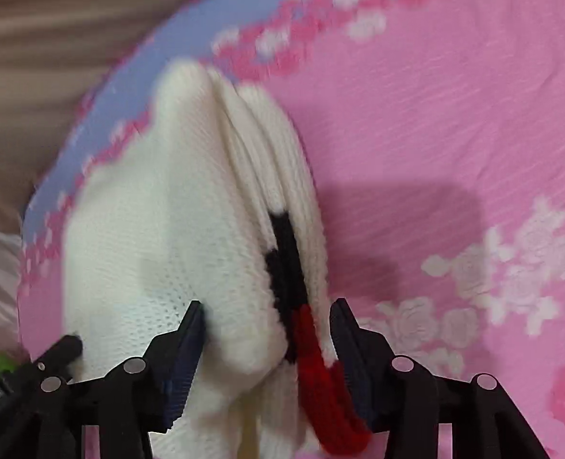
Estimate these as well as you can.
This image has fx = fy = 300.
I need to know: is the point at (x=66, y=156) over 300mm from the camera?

Yes

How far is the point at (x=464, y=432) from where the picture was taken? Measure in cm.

Around 5.4cm

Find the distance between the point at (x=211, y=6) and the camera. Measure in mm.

Around 316mm

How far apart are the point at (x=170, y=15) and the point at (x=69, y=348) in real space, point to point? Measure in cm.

Around 48.5cm

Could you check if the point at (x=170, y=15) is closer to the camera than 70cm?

Yes

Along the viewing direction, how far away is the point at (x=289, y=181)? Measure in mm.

Around 151mm

